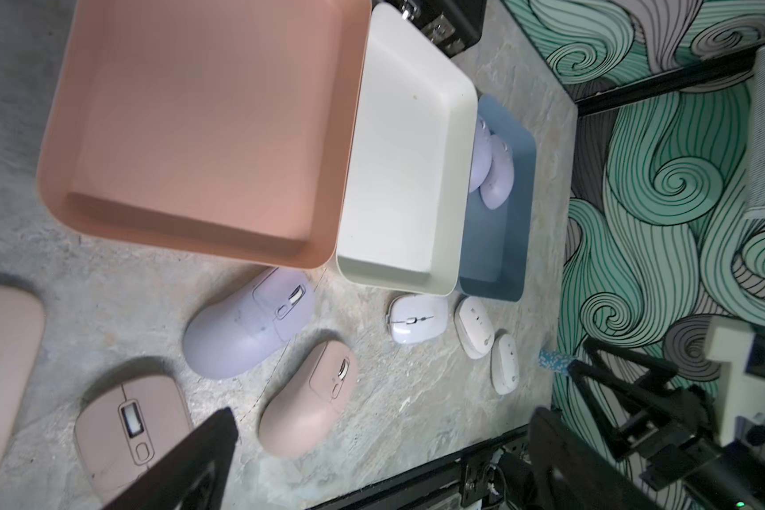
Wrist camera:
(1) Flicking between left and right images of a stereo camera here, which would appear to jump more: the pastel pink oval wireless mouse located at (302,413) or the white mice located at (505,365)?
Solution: The pastel pink oval wireless mouse.
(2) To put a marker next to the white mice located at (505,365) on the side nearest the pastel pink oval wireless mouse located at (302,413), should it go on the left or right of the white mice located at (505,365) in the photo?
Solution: Left.
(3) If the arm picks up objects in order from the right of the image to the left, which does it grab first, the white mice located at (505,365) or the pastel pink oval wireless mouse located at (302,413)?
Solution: The white mice.
